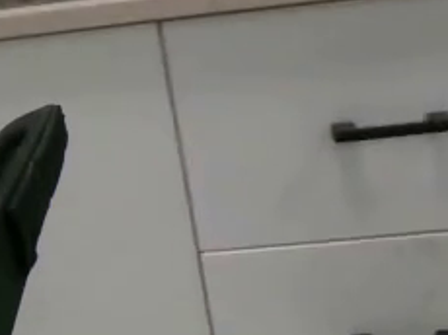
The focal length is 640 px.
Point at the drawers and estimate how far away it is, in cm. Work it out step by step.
Pixel: (392, 193)
Endpoints: (389, 1), (413, 231)
Apparent size = √((413 − 389)² + (231 − 1)²) = 231 px
Physical size ≈ 20.7 cm
Distance = focal length × physical size / apparent size = 640 × 20.7 / 231 = 57.4 cm
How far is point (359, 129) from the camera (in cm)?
54.1
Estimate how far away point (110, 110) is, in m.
0.559
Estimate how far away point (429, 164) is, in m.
0.566
